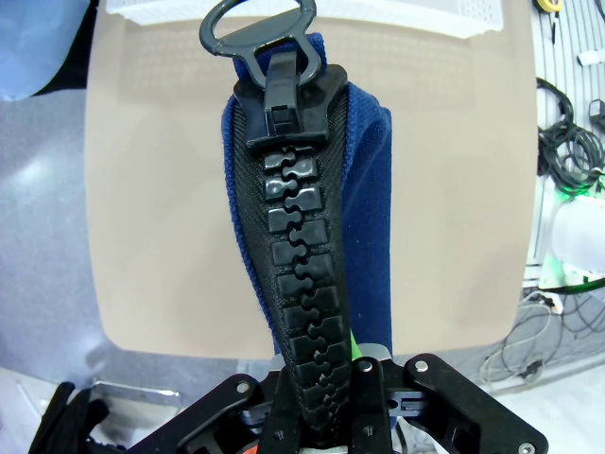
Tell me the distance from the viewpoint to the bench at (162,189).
0.37 m.

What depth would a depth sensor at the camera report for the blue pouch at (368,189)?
The depth is 0.13 m.

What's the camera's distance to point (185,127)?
Around 0.36 m.

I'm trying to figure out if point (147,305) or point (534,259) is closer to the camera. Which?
Point (147,305).

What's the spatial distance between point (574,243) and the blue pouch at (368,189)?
Just about 0.61 m.

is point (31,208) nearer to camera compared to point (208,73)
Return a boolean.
false

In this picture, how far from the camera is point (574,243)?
0.50 m from the camera.

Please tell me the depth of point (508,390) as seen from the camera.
Point (508,390) sits about 1.48 m away.

